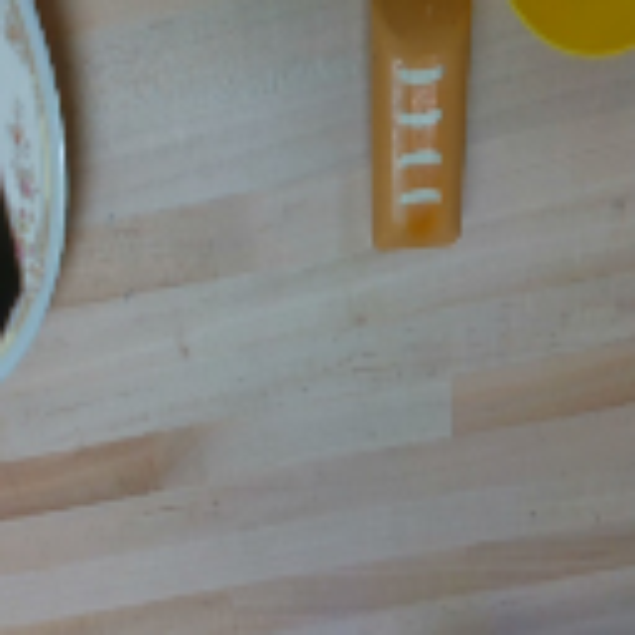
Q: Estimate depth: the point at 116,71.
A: 300 millimeters
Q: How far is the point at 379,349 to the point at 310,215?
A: 73 millimeters
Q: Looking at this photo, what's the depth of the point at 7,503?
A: 392 millimeters
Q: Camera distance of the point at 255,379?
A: 360 millimeters
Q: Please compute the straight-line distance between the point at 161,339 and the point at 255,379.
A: 57 millimeters
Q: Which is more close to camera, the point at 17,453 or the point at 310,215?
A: The point at 310,215
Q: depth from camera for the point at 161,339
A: 352 millimeters
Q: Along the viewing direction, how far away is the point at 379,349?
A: 353 millimeters
